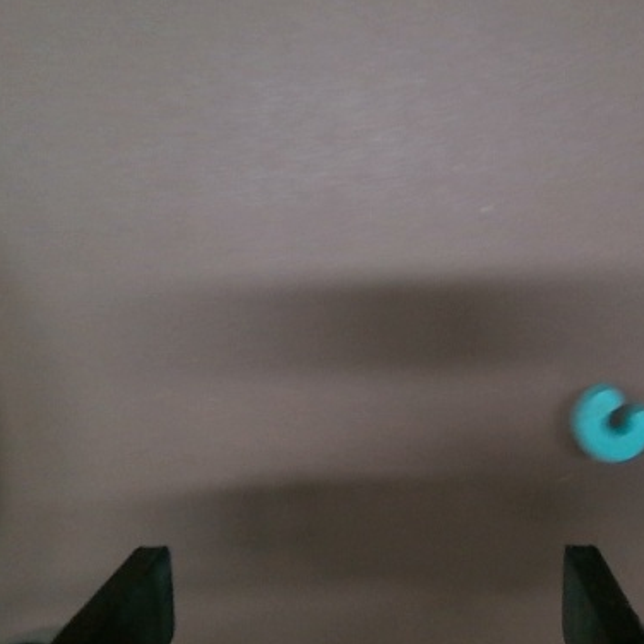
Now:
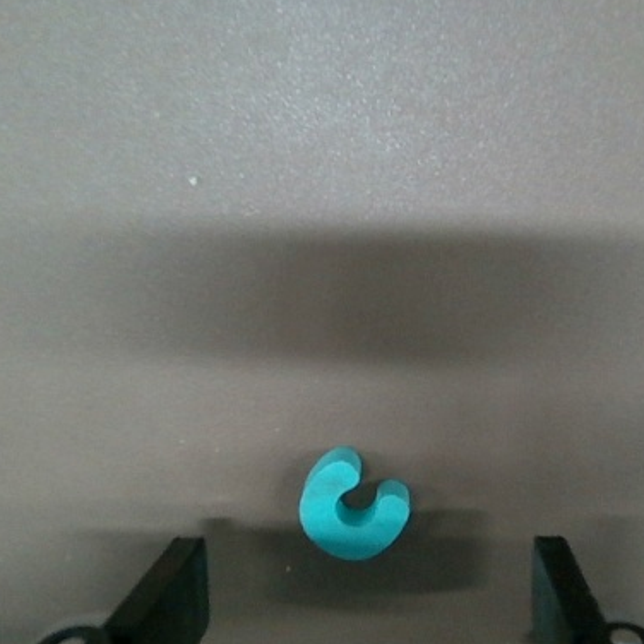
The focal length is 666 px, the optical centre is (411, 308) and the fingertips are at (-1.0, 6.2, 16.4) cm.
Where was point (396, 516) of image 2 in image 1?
out of view
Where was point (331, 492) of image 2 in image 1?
[599, 414]
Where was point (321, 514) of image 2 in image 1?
[592, 429]
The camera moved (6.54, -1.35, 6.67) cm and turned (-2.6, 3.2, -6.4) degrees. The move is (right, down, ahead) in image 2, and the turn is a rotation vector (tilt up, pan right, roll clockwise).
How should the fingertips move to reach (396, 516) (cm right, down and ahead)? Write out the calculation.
In image 1: out of view, so can't triangulate
Depth by eye ≈ 15.5 cm
Right of the camera = (x - centre x) * depth / focal length = (396 - 411) * 15.5 / 666 = -0.3 cm
Down from the camera = (y - centre y) * depth / focal length = (516 - 308) * 15.5 / 666 = 4.8 cm
From the fingertips = (right, down, depth) - fingertips = (-0.3, 4.8, 15.5) - (-1.0, 6.2, 16.4) = (0.7, -1.4, -0.9) cm
Would closing now pinch that exact spot? maybe
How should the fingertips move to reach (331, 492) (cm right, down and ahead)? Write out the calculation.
In image 1: (599, 414)
Lens distortion: small
Without the rotation = (599, 414) rotated by (2.6, -3.2, 6.4) degrees = (547, 400)
Shift in x = 547 - 331 = 216 px
Pixels from centre = 547 - 411 = 136 px
Depth = (focal length * move right - pixels from centre * move ahead) / shift = (666 * 6.54 - 136 * 6.67) / 216 = (4355.64 - 907.12) / 216 = 3448.52 / 216 = 16.0 cm
Right of the camera = (x - centre x) * depth / focal length = (331 - 411) * 16.0 / 666 = -1.9 cm
Down from the camera = (y - centre y) * depth / focal length = (492 - 308) * 16.0 / 666 = 4.4 cm
From the fingertips = (right, down, depth) - fingertips = (-1.9, 4.4, 16.0) - (-1.0, 6.2, 16.4) = (-0.9, -1.8, -0.4) cm
Would closing now pinch that exact spot? no
